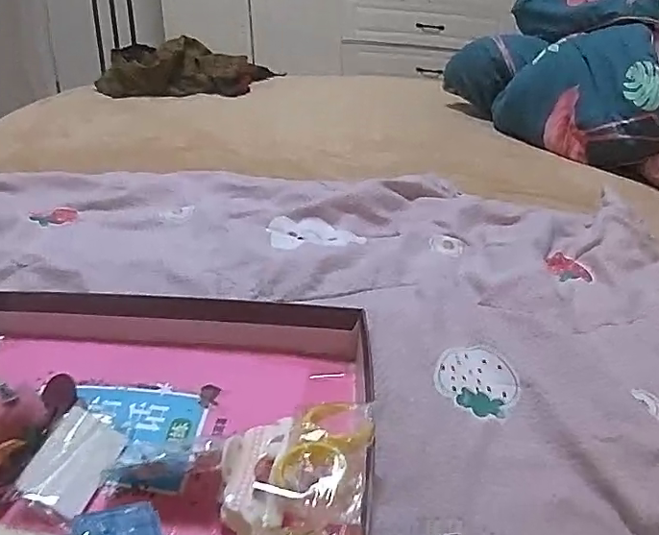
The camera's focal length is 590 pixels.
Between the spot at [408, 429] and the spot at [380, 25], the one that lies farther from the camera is the spot at [380, 25].
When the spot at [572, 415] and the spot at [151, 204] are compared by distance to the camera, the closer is the spot at [572, 415].
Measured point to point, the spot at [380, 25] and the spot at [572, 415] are 245.3 centimeters apart.
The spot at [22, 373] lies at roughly 38.1 centimeters from the camera.
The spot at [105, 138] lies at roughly 100.8 centimeters from the camera.
